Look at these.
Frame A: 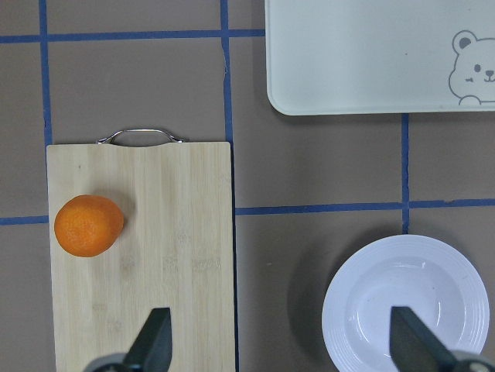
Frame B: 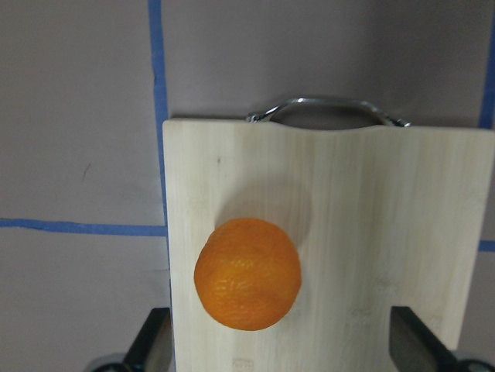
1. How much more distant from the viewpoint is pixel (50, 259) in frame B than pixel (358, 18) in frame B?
Close to 3.1 inches.
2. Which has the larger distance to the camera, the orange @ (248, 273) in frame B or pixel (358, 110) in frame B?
Looks like pixel (358, 110) in frame B.
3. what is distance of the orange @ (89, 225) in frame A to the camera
16.2 inches.
